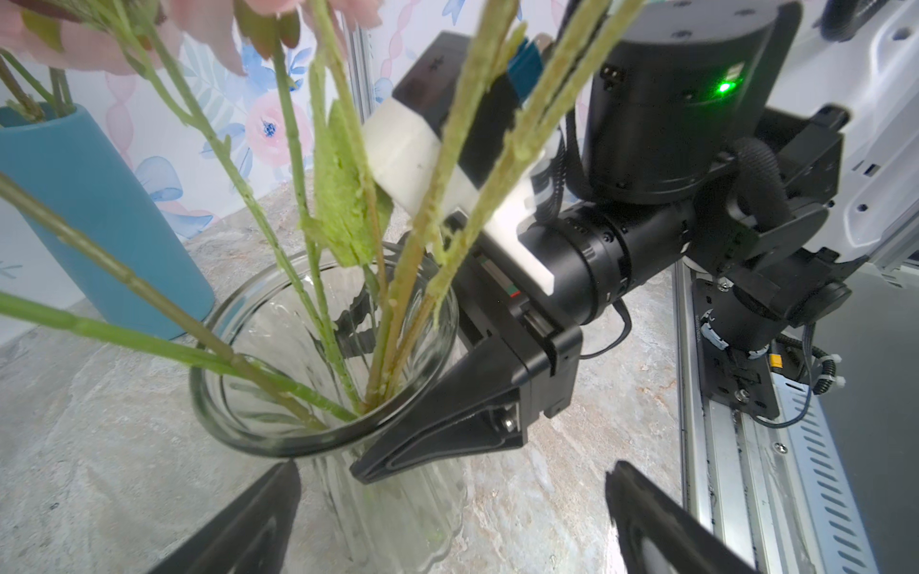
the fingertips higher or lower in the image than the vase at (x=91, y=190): lower
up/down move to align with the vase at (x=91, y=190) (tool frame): up by 40 mm
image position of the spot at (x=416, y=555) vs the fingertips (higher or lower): lower
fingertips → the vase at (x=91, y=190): 382 mm
